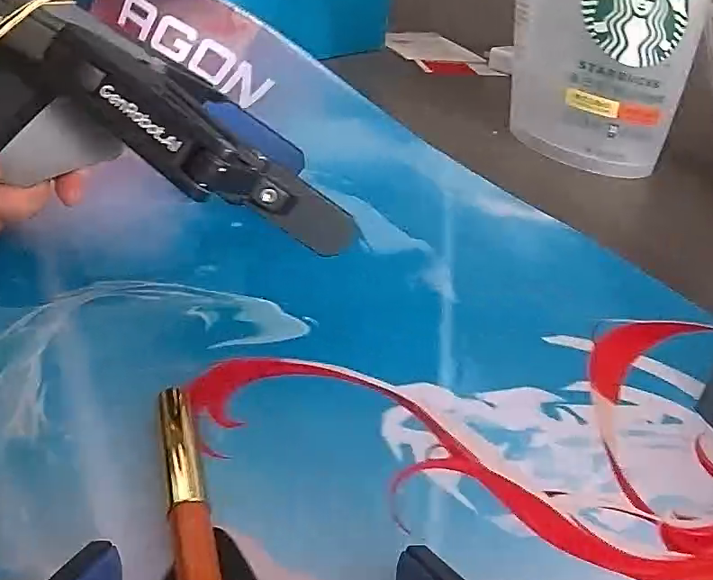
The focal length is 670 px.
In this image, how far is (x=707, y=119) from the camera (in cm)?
47.5

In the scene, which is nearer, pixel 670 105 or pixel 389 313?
pixel 389 313

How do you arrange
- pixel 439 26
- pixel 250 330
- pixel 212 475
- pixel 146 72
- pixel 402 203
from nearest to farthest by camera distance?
pixel 212 475, pixel 146 72, pixel 250 330, pixel 402 203, pixel 439 26

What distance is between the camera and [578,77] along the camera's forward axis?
0.39m

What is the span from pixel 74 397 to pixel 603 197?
32.0cm

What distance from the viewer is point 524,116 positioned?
0.44 m

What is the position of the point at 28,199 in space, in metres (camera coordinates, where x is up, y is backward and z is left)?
(0.041, -0.251, 0.132)

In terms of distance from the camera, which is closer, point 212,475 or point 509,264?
point 212,475

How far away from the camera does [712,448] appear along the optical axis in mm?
212

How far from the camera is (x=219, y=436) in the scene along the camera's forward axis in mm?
193

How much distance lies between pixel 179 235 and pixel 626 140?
0.942 feet

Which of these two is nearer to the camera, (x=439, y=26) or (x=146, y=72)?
(x=146, y=72)

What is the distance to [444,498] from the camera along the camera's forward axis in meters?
0.18

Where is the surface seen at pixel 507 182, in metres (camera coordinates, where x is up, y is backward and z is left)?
(0.064, -0.384, -0.088)

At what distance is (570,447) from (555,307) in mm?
81

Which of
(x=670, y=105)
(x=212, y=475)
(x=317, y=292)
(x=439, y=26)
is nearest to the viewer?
(x=212, y=475)

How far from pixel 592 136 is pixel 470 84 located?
0.577ft

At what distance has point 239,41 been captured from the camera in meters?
0.43

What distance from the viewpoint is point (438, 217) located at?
1.075 feet

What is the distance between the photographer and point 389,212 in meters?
0.33

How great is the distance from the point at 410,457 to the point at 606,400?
82 mm

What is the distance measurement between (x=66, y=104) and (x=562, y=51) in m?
0.29

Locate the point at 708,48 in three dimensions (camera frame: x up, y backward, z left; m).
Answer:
(0.181, -0.416, -0.256)
